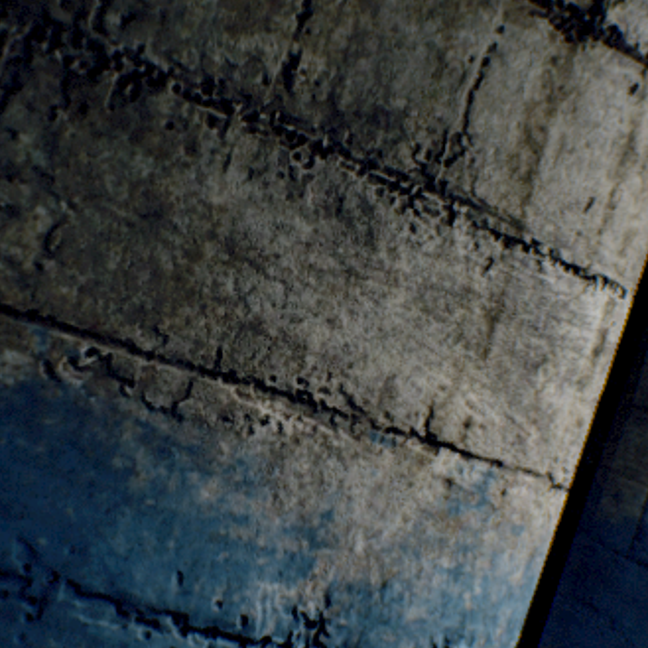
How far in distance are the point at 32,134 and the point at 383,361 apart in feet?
1.84

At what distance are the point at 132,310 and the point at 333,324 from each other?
0.28m

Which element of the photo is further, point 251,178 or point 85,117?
point 251,178

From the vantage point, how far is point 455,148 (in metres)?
0.94

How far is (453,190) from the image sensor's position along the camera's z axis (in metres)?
0.95

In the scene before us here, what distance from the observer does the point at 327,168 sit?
87 centimetres

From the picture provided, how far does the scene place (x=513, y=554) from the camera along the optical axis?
1046 millimetres

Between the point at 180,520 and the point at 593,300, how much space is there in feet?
2.37

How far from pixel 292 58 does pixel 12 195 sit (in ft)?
1.34

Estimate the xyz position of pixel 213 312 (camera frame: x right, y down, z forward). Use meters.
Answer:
(-0.15, -0.02, 0.83)

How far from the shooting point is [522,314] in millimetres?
1013

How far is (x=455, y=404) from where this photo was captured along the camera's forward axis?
0.98m

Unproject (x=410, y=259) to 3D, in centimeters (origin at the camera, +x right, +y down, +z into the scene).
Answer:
(12, -10, 93)

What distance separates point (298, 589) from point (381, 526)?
0.15 metres

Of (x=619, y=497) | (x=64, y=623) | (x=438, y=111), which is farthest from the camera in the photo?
(x=619, y=497)

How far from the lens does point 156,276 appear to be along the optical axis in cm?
80

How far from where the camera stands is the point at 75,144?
0.75 meters

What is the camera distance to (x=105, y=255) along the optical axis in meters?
0.77

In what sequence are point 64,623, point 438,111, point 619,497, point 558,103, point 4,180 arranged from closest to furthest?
point 4,180, point 64,623, point 438,111, point 558,103, point 619,497

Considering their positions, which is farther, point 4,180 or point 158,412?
point 158,412

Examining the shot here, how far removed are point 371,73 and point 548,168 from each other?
318 millimetres

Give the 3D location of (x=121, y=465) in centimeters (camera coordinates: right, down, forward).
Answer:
(-27, 19, 80)

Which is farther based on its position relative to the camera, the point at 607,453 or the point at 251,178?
the point at 607,453
